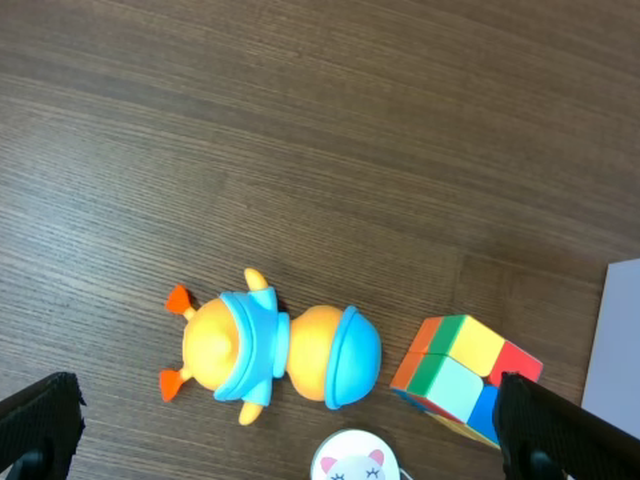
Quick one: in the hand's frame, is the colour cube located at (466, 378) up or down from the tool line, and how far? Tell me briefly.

Move 86 mm down.

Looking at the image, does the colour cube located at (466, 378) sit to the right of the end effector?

Yes

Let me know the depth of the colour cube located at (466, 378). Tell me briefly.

218 mm or so.

